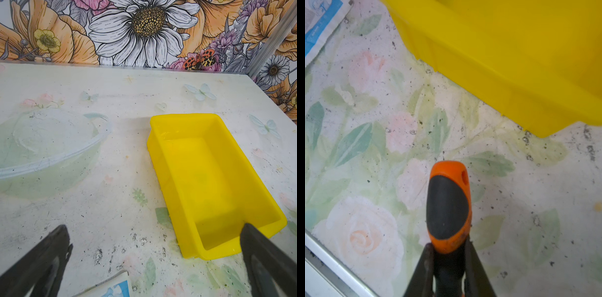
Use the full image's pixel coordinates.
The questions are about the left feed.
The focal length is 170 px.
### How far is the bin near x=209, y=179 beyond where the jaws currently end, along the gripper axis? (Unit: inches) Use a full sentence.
In the pointing direction, the distance still to close between the jaws and the bin near x=209, y=179 is 9.6 inches.

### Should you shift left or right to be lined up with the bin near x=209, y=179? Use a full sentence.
With respect to the fingers, the bin near x=209, y=179 is located on the right.

